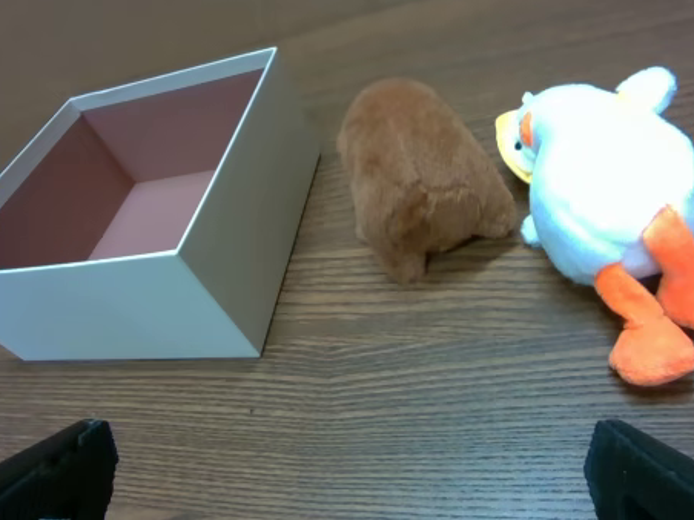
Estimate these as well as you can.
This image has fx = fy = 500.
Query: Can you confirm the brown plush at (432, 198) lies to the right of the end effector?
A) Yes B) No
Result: A)
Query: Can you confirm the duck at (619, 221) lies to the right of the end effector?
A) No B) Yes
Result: B)
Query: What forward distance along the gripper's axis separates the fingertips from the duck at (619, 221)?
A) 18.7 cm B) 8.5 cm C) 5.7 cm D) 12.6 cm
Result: D)
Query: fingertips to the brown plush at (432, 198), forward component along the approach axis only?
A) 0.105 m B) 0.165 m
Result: B)
